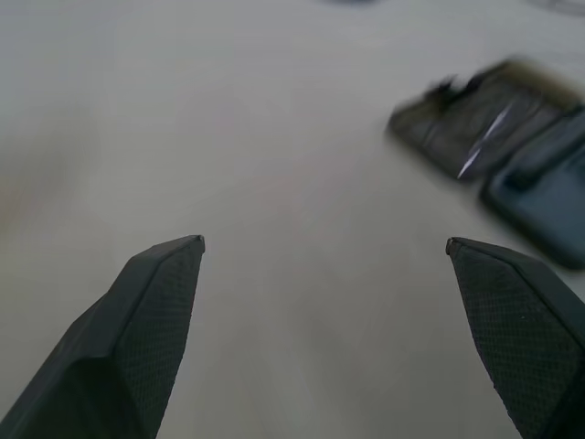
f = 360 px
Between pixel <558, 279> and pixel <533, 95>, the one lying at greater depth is pixel <533, 95>.
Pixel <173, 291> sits 8 centimetres from the camera.
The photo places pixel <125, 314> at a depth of 6 centimetres.
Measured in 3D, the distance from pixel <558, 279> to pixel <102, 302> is 9 centimetres.
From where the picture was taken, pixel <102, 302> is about 6 centimetres away.
